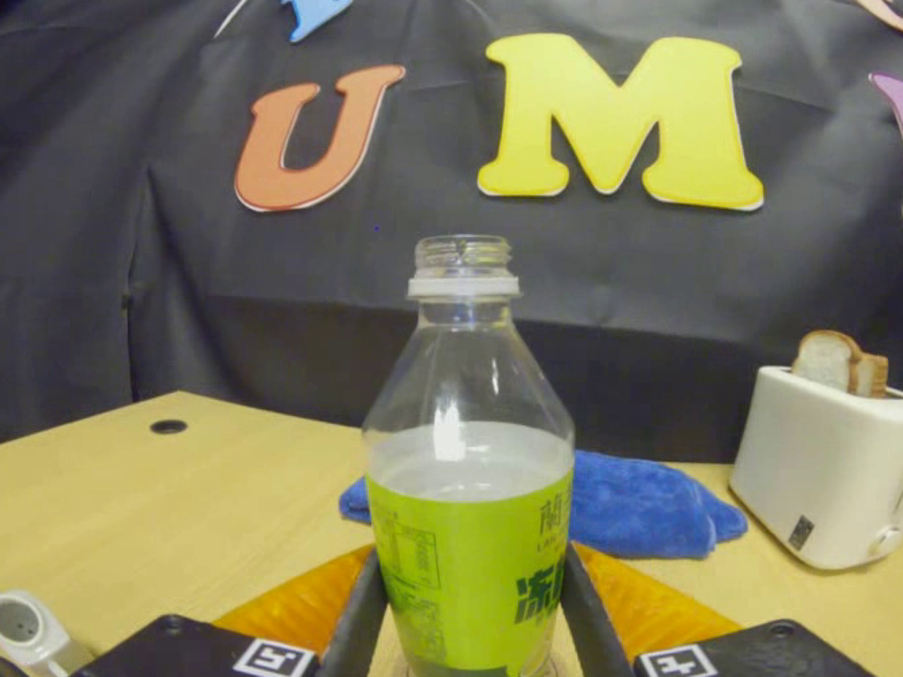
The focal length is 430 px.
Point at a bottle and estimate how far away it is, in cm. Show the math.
Location: (470, 428)
Edges: (366, 477), (571, 477)
Span in the image = 571 - 366 = 205 px
Real span ~ 5.4 cm
Distance from the camera = focal length * real span / span in the image = 430 * 5.4 / 205 = 11.3 cm
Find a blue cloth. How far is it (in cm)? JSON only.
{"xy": [649, 516], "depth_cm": 31.9}
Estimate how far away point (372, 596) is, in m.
0.106
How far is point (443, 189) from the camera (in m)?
0.538
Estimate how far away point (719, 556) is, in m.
0.285
